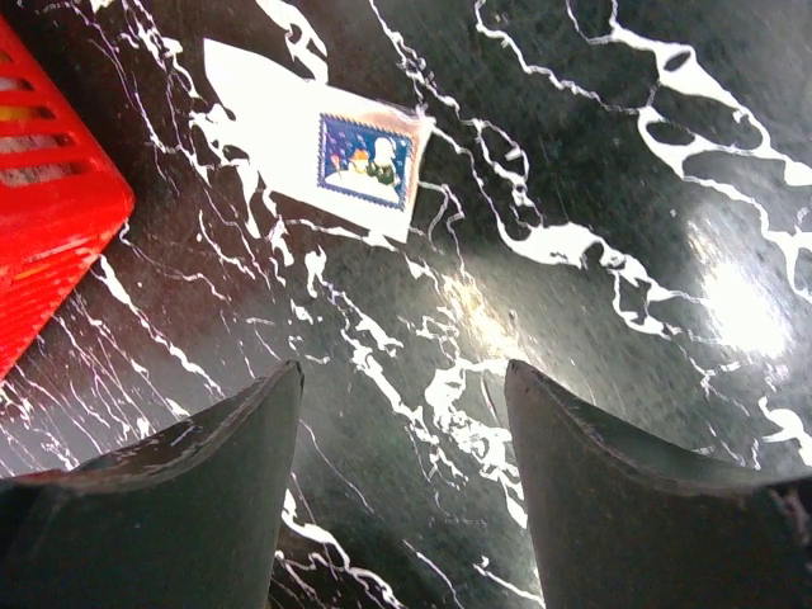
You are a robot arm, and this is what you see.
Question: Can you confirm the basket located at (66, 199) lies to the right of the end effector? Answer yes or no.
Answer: no

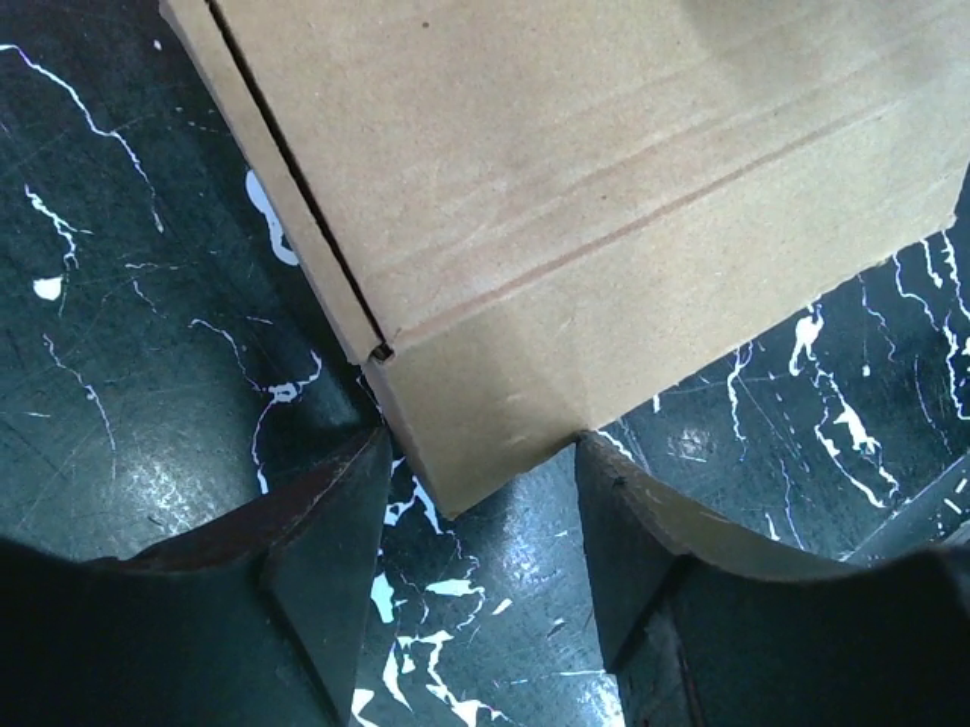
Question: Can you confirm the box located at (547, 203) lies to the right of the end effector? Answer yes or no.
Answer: yes

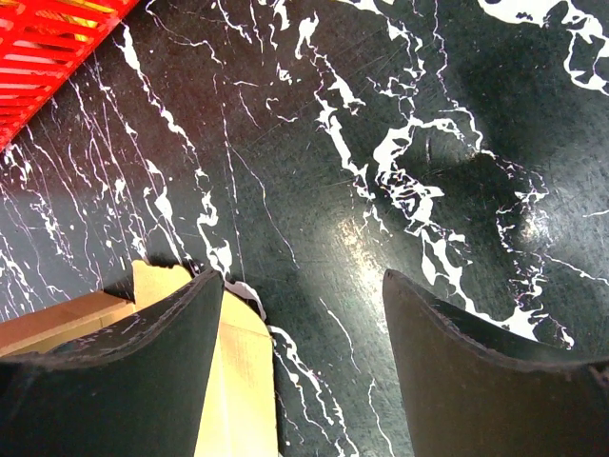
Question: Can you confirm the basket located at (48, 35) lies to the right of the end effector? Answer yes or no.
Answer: no

